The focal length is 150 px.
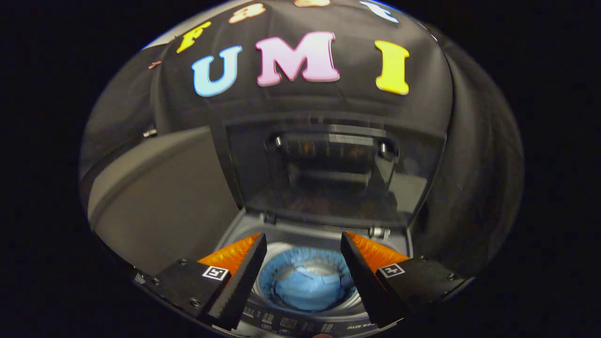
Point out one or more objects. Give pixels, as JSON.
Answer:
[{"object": "clothes", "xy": [307, 289]}, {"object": "washing machine", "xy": [300, 324]}, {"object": "lid", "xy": [328, 173]}]

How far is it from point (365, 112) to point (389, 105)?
11.8 centimetres

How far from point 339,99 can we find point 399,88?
11.67 inches

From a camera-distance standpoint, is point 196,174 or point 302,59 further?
point 302,59

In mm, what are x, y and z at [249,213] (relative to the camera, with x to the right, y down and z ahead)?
(-151, 130, 377)

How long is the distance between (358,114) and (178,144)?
0.636 meters

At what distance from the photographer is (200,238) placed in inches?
9.75

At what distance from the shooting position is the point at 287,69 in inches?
19.84

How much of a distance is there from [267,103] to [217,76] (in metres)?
0.371

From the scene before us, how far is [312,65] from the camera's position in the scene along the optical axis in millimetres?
477

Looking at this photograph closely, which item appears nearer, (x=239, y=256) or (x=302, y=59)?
(x=239, y=256)

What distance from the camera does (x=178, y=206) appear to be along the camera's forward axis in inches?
8.07

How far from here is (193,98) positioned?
0.603m

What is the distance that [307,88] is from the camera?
548mm

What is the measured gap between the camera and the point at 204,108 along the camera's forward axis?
0.641m

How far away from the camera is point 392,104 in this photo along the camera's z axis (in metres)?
0.513

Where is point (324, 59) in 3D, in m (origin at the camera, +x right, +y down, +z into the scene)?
(0.083, -0.538, 0.452)

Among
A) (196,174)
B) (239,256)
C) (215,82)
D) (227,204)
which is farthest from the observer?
(215,82)
